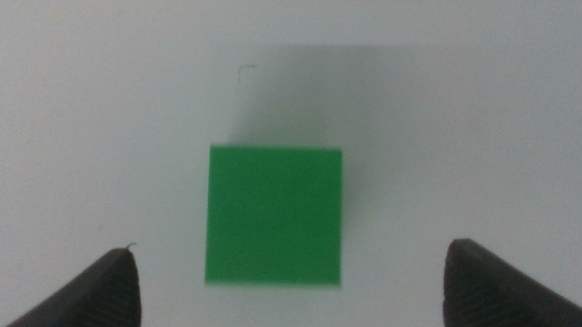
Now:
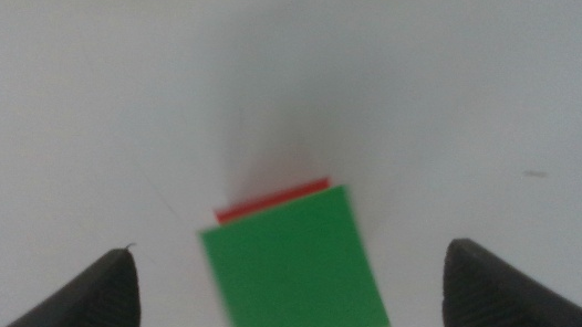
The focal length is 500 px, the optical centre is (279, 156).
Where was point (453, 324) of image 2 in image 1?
on the gripper
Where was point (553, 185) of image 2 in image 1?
out of view
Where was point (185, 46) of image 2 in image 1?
out of view
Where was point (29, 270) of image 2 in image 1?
out of view
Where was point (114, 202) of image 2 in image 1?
out of view
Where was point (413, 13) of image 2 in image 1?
out of view
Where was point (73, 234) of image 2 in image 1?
out of view
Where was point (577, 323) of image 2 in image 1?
on the gripper
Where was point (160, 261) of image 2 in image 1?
out of view
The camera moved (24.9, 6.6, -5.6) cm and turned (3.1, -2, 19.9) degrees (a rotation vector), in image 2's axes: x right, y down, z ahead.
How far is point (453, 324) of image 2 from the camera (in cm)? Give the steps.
In image 1: it moves with the camera, so can't triangulate
Depth by eye: about 11.4 cm
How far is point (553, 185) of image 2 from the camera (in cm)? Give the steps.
In image 1: out of view, so can't triangulate
Depth by eye: about 25.3 cm
